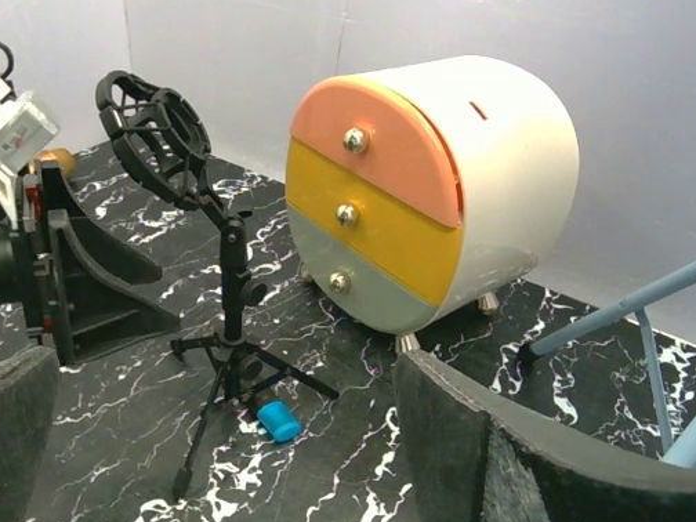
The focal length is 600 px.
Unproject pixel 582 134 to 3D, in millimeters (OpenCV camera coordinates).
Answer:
(244, -133, 686)

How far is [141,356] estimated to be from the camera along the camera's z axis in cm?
56.7

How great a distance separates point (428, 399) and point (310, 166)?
49.6cm

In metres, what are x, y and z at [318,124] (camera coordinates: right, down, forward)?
(-0.030, -0.127, 0.570)

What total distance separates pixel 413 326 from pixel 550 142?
0.199 m

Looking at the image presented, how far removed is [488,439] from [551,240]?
1.794 ft

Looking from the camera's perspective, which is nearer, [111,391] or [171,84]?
[111,391]

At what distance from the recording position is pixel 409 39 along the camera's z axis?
2.432 feet

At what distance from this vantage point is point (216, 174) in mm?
899

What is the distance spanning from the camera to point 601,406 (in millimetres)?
591

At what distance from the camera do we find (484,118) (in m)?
0.516

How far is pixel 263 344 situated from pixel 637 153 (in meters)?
0.429

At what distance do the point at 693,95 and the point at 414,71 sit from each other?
0.887ft

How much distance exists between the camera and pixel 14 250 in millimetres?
325

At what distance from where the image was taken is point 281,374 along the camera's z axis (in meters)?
0.532

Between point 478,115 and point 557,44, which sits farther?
point 557,44

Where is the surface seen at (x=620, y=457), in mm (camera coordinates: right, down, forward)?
(36, 27, 85)

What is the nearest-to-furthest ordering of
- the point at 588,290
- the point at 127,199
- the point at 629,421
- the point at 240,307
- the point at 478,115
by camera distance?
the point at 240,307 < the point at 478,115 < the point at 629,421 < the point at 588,290 < the point at 127,199

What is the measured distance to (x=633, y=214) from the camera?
691 mm

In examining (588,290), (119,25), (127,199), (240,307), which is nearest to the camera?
(240,307)

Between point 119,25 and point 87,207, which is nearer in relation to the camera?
point 87,207

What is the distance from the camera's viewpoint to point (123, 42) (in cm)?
97.1

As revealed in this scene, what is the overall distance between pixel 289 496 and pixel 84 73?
2.526ft
